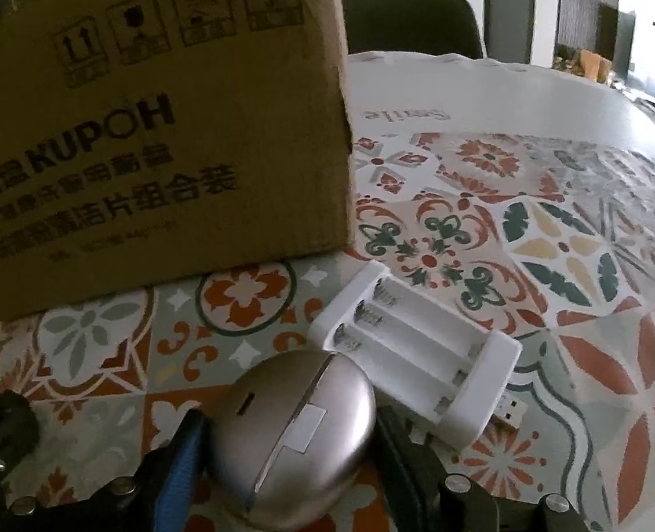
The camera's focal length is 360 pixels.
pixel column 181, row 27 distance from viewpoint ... 0.087 meters.
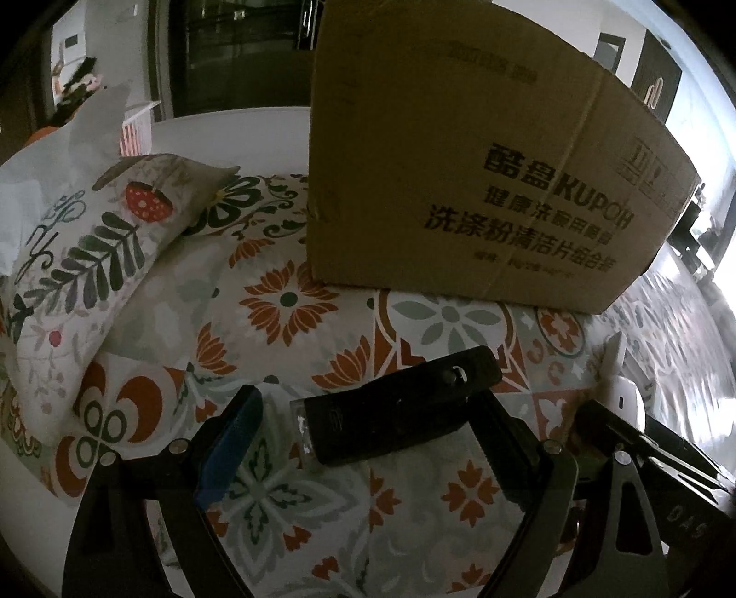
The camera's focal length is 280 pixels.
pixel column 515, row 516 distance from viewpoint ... 0.094 meters.
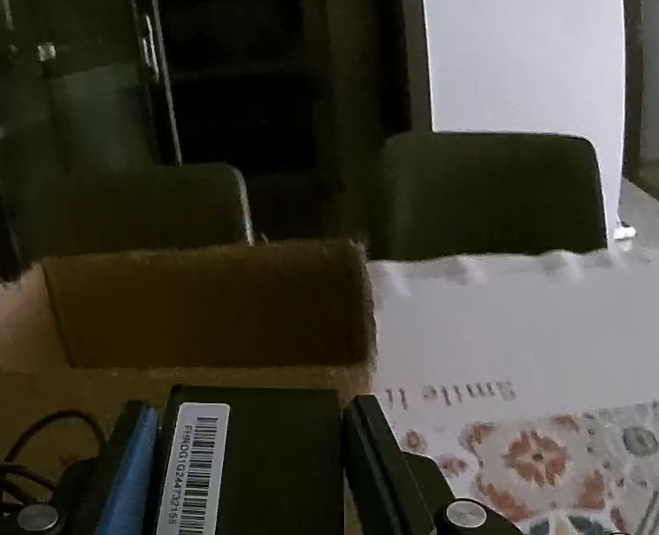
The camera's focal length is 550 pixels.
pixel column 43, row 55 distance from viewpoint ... 1.402 meters.
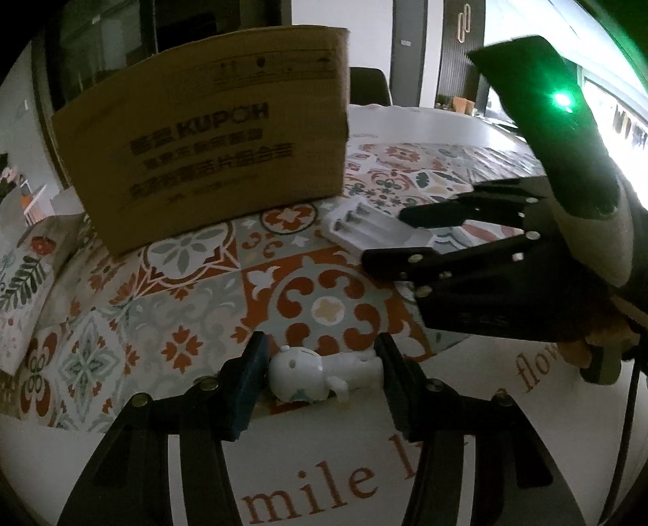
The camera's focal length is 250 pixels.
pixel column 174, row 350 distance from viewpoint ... 0.125 meters.
